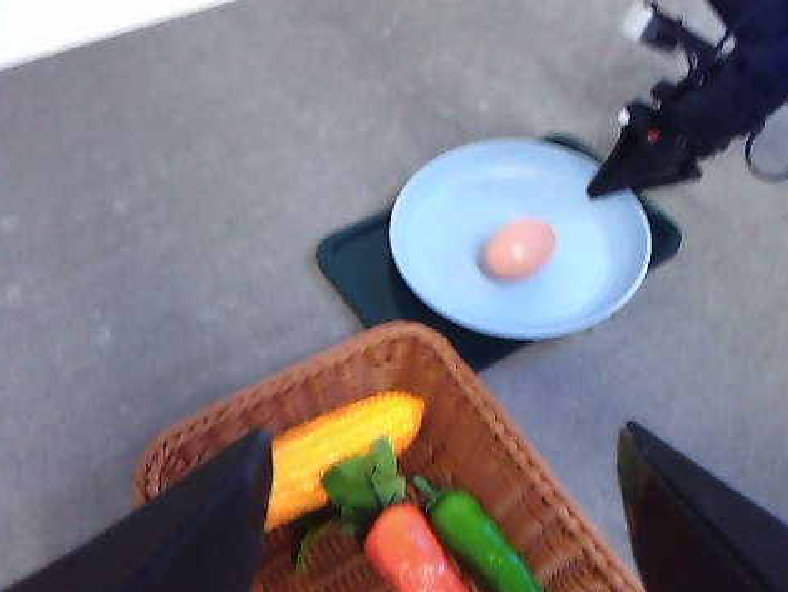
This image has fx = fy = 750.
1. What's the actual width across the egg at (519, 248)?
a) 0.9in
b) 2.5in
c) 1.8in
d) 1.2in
b
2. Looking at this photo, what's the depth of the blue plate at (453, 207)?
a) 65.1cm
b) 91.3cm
a
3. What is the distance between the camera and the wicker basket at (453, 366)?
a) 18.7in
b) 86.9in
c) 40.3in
a
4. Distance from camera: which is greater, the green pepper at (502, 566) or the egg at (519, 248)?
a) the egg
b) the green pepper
a
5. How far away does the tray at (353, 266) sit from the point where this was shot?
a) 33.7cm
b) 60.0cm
b
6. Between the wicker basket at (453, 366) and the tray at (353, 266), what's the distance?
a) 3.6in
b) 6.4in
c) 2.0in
b
